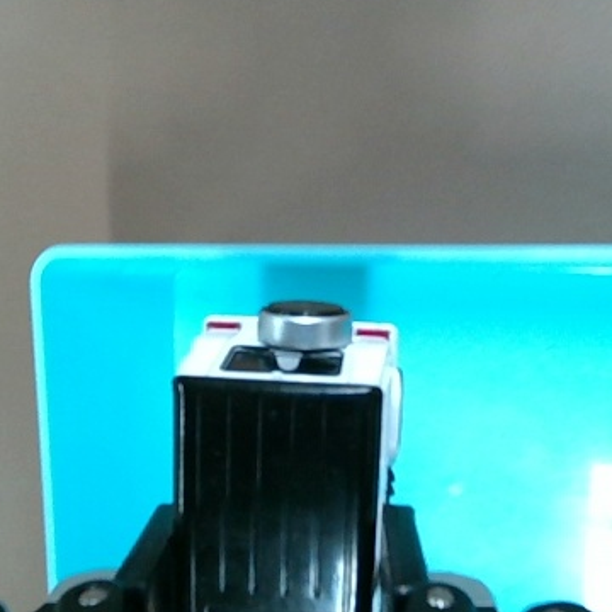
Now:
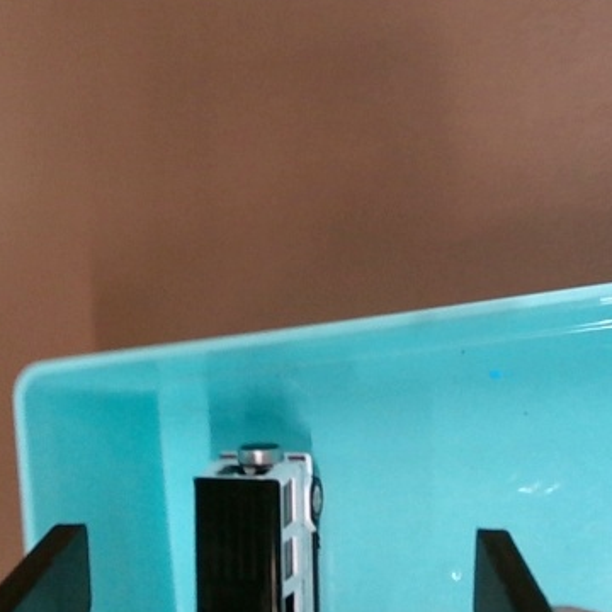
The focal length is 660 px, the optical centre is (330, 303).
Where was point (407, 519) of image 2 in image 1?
[417, 432]
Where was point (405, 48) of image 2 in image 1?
out of view
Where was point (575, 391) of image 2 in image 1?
[608, 330]
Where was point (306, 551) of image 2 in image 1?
hidden
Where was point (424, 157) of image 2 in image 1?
[489, 56]
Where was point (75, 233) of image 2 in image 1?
[92, 93]
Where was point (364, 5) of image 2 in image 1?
out of view
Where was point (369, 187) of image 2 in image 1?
[424, 83]
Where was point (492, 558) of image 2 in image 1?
on the gripper
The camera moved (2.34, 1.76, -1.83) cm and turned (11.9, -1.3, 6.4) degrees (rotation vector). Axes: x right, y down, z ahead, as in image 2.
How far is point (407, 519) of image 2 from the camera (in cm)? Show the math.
Same point in image 1: (417, 432)
Lens distortion: small
Corrected for the turn = (417, 432) rotated by (-11.9, 1.3, -6.4) degrees = (461, 571)
Shift in x = 461 − 407 = 54 px
Pixels from centre = 461 − 330 = 131 px
Depth = (focal length × move right − pixels from centre × move ahead) ÷ shift = (660 × 2.34 − 131 × (-1.83)) ÷ 54 = (1544.4 − (-239.73)) ÷ 54 = 1784.13 ÷ 54 = 33.0 cm
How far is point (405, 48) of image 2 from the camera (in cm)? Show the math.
Same point in image 1: out of view, so can't triangulate
Estimated depth ≈ 34.7 cm
